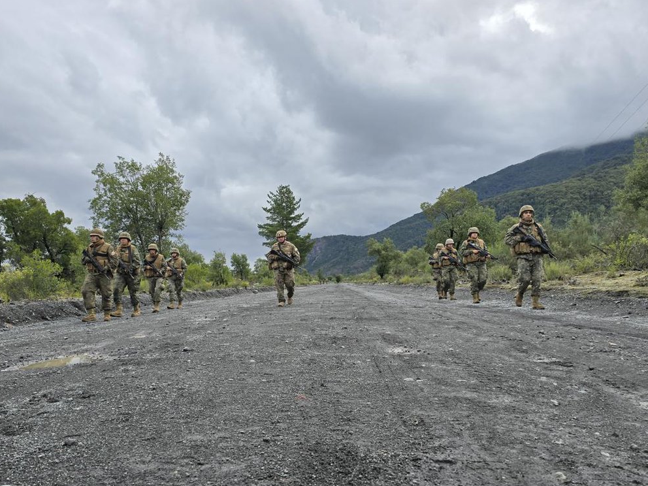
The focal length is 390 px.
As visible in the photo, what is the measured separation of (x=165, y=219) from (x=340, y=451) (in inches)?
1286

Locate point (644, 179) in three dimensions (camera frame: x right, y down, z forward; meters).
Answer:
(23.69, -4.59, 30.79)

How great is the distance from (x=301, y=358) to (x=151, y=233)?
3106cm

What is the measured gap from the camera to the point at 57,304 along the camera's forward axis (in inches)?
424

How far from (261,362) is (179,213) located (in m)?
31.2

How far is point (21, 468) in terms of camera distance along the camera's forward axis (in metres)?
1.62

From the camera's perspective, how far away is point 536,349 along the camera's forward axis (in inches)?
167

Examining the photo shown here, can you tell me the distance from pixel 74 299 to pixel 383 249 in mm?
60750

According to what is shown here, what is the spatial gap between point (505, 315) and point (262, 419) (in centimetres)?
684

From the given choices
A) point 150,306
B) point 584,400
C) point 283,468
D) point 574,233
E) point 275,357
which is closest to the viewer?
point 283,468

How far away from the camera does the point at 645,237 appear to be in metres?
12.6

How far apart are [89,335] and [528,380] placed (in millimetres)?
5884

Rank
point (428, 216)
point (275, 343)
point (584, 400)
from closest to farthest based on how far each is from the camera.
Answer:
point (584, 400) → point (275, 343) → point (428, 216)

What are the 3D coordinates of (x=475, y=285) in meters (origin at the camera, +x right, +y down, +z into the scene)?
(4.98, 1.44, 13.17)

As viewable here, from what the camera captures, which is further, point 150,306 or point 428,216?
point 428,216

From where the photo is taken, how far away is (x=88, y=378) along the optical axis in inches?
121

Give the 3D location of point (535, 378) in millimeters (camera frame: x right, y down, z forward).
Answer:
(1635, 1058, 3091)

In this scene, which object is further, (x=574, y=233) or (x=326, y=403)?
(x=574, y=233)

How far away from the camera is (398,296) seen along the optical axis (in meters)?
16.3

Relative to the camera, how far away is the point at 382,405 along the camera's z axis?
94.2 inches

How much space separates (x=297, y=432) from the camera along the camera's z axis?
1.98 meters

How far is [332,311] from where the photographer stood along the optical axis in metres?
8.58

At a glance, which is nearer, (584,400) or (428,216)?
(584,400)
